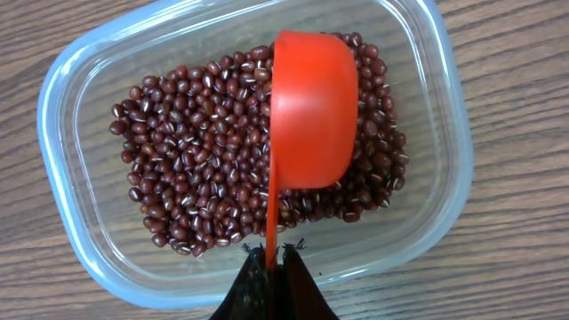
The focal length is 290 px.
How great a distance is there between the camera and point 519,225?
0.545 ft

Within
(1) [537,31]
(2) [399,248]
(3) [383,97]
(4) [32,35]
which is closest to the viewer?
(2) [399,248]

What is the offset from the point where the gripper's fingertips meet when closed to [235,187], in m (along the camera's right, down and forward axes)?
(-0.024, -0.020, 0.055)

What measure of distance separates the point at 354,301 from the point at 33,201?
0.748 ft

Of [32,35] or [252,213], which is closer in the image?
[252,213]

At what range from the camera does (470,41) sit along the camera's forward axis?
0.16 m

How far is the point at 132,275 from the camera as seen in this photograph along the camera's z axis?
0.643 feet

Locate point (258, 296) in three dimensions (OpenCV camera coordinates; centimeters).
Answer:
(-0.5, 3.0, 6.3)

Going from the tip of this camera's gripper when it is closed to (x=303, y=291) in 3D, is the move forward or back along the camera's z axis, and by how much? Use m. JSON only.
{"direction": "back", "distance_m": 0.030}

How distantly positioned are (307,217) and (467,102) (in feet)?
0.37

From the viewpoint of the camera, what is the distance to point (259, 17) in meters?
0.17

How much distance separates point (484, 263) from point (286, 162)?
154mm

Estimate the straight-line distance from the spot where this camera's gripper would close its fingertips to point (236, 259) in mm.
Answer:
101

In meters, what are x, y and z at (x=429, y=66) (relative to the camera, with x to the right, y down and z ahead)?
(0.084, -0.053, 0.164)

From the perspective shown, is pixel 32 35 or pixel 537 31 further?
pixel 32 35

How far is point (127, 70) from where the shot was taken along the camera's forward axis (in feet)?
0.60

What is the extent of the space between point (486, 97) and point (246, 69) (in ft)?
0.44

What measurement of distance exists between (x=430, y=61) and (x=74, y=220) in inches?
7.59

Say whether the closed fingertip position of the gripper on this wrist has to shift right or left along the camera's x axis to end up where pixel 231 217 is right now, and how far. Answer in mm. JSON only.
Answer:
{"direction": "left", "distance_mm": 25}

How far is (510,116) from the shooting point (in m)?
0.16

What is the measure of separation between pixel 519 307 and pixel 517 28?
0.16m

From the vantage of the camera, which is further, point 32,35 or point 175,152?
point 32,35

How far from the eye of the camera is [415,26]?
16.3 cm

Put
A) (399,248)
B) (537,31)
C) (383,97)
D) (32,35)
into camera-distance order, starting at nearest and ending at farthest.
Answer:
(399,248), (383,97), (537,31), (32,35)

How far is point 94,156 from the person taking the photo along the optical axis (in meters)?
0.19

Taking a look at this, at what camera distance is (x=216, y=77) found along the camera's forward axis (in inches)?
5.69

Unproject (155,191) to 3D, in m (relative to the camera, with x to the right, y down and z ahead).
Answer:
(-0.064, 0.017, 0.145)
